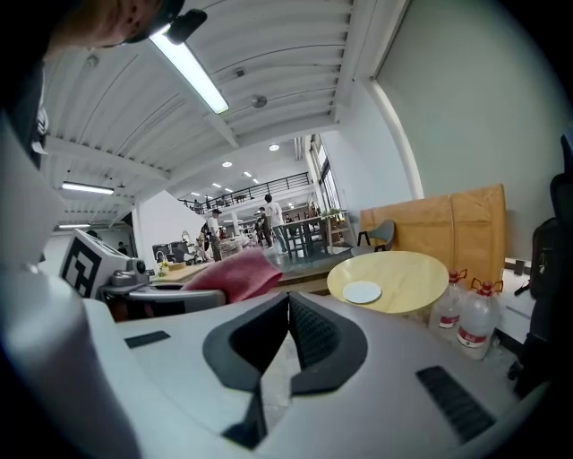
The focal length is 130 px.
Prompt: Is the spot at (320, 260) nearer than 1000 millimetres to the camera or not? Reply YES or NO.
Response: NO

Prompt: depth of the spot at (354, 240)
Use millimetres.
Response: 2562 millimetres

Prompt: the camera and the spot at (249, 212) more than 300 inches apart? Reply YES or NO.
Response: NO

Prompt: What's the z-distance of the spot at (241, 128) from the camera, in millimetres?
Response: 2130 millimetres

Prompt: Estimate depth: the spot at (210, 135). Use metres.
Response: 2.025 metres

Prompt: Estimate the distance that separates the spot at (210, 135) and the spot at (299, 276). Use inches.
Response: 117.9 inches

